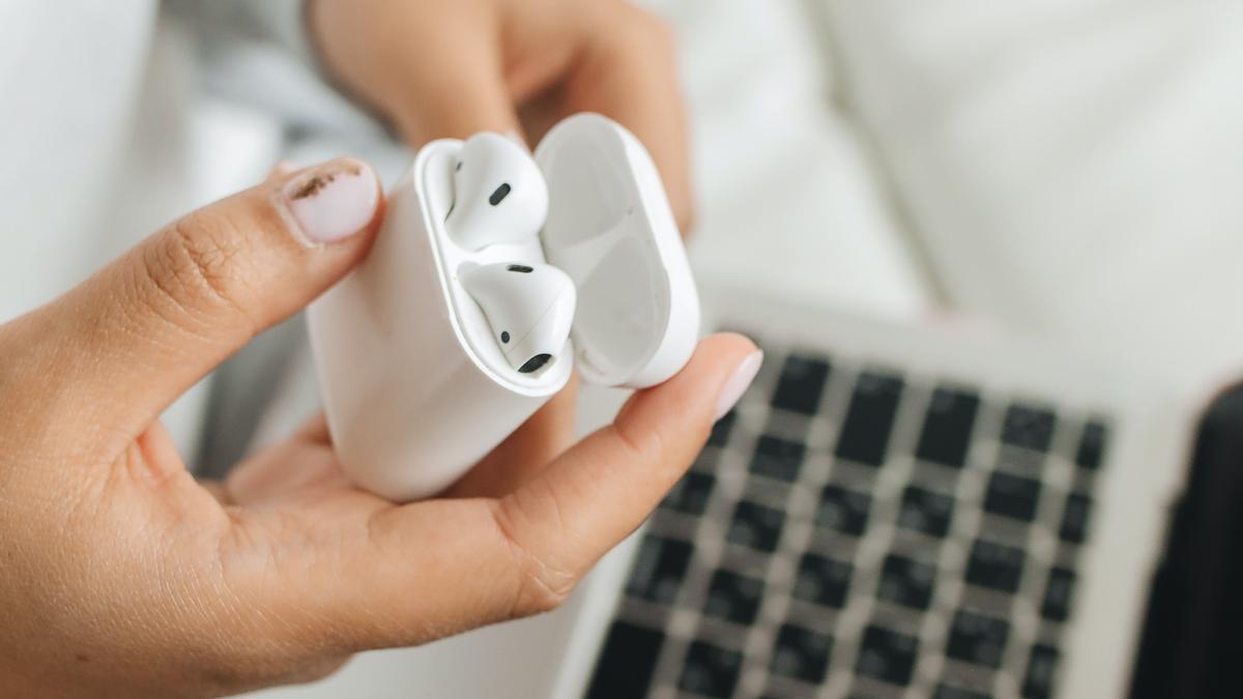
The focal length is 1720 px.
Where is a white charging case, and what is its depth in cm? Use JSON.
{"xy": [441, 339], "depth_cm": 25.0}
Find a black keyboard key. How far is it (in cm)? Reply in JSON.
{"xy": [870, 418], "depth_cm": 37.1}
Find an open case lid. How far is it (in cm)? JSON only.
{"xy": [617, 253], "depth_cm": 25.2}
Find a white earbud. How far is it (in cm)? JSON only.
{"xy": [496, 193], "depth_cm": 25.1}
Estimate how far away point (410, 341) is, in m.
0.258
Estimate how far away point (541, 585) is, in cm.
26.9
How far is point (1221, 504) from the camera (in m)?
0.357
